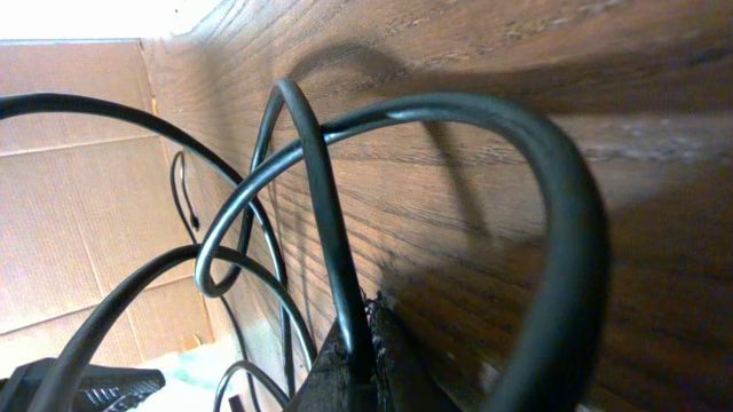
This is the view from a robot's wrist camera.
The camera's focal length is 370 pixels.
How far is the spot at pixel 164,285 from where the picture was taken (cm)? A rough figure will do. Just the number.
99
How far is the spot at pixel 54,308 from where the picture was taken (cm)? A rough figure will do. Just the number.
86
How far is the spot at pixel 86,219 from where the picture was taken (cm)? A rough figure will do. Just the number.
86
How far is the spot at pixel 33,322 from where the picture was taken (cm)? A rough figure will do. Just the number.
84
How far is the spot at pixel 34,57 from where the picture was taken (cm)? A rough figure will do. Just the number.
77
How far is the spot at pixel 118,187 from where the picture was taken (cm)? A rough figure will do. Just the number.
89
